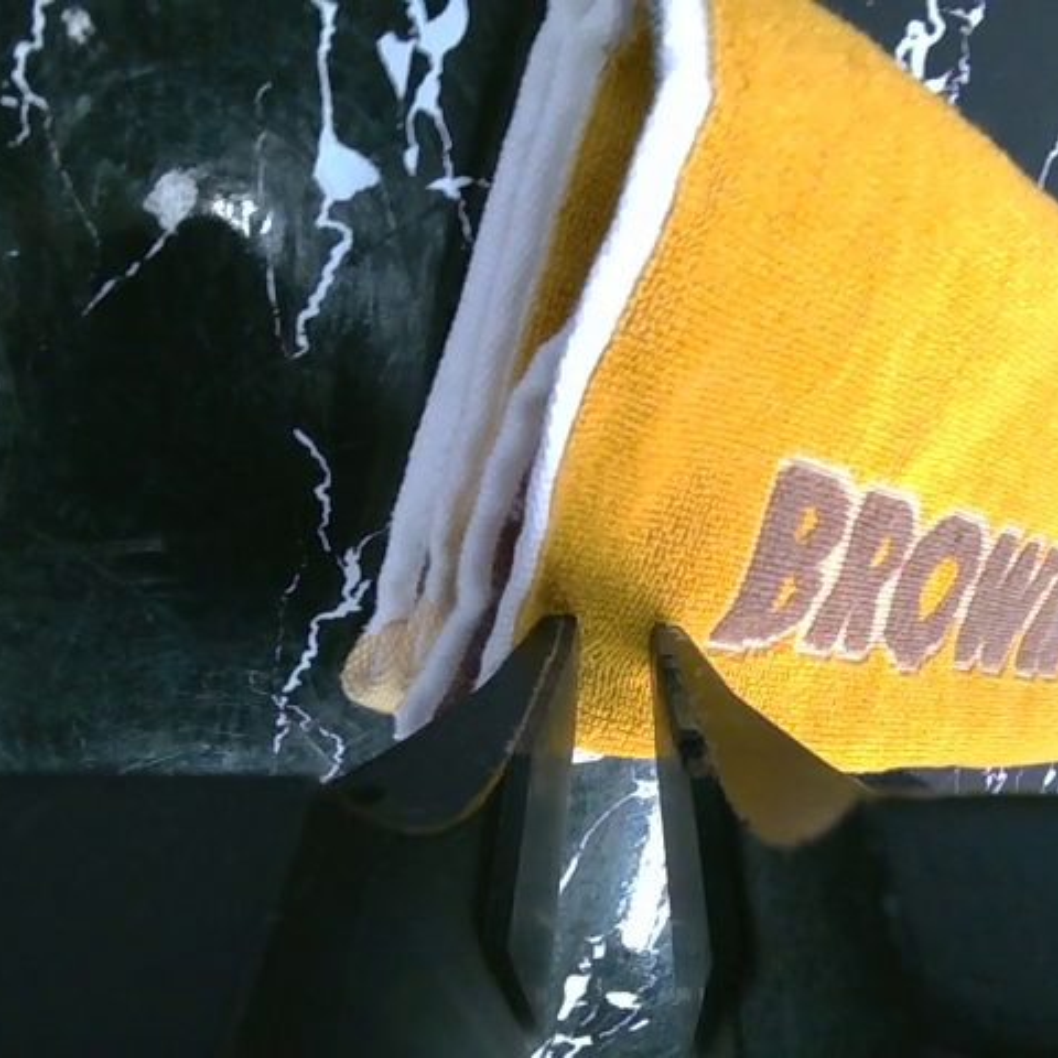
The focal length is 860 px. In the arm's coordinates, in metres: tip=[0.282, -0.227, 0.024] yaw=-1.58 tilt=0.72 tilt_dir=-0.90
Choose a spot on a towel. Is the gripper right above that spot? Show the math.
Towel: pixel (799, 391)
Going straight down, the gripper lands at: (611, 648)
Offset right in the image ≈ 0.034 m
Offset up in the image ≈ 0.042 m
Image right, in the arm's axes = (cos(yaw), sin(yaw)) = (cos(-1.58), sin(-1.58)) = (-0.009, -1.000)
Image up, in the arm's axes = (-sin(yaw), cos(yaw)) = (1.000, -0.009)
Move = offset right · image right + offset up · image up = 0.034 · (-0.009, -1.000) + 0.042 · (1.000, -0.009) = (0.042, -0.034) m
Goal = tip + move = (0.282, -0.227) + (0.042, -0.034) = (0.324, -0.261) m
Length of the move = √(0.042² + (-0.034)²) = 0.054 m
Lined up (within 0.02 m)? 0.054 ≥ 0.02, so no
